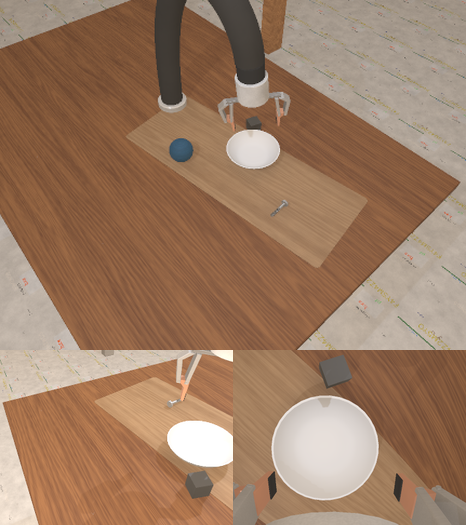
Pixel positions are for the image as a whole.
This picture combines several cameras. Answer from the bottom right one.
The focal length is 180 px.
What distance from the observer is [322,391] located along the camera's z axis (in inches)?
10.18

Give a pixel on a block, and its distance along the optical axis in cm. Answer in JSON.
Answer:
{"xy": [335, 371], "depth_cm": 22.5}

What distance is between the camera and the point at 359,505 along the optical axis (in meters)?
0.301

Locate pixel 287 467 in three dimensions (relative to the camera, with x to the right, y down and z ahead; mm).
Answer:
(-89, 43, 248)

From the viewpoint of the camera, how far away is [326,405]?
9.66 inches

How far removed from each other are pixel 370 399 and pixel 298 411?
112mm

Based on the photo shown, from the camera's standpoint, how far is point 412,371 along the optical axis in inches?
11.08

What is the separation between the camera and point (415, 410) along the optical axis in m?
0.293

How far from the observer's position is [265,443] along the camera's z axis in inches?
10.02

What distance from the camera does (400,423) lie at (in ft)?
0.956

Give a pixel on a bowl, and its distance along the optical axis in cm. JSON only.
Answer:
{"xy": [324, 447], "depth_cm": 26.9}

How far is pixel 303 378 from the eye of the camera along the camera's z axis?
0.250 meters

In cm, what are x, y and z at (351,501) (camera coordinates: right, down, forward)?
(0.5, 11.0, 29.7)
